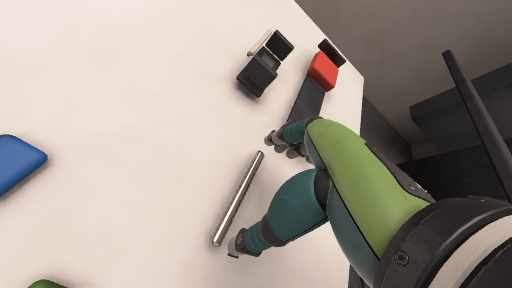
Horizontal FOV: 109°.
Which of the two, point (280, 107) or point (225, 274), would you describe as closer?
point (225, 274)

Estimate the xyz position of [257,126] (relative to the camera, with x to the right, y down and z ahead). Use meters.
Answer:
(0.002, -0.029, 0.305)

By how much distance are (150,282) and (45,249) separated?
3.32 inches

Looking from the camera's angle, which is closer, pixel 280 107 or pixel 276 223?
pixel 276 223

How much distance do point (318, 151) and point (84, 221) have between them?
0.202 m

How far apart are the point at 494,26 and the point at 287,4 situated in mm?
2339

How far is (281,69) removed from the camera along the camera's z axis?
399 millimetres

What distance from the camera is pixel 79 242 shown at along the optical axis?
0.507 ft

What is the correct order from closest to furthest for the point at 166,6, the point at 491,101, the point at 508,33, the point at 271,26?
1. the point at 166,6
2. the point at 271,26
3. the point at 491,101
4. the point at 508,33

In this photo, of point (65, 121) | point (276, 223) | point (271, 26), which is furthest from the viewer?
point (271, 26)

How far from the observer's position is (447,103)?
150.8 cm

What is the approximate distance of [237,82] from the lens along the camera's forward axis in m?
0.316

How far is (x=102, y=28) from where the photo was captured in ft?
0.743

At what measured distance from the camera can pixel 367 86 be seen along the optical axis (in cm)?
237.8

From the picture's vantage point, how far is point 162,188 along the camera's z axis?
0.200 meters

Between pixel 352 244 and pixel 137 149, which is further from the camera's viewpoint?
pixel 137 149

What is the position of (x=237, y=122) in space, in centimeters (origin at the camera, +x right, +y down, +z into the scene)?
(-2.9, -3.3, 28.6)

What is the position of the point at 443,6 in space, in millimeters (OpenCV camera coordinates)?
(1654, -1213, 1636)

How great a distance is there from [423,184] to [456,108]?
2.648 ft

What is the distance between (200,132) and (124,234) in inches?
5.25

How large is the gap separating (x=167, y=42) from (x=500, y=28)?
9.009ft

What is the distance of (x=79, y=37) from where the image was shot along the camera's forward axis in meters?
0.209

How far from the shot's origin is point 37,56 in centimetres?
18.3
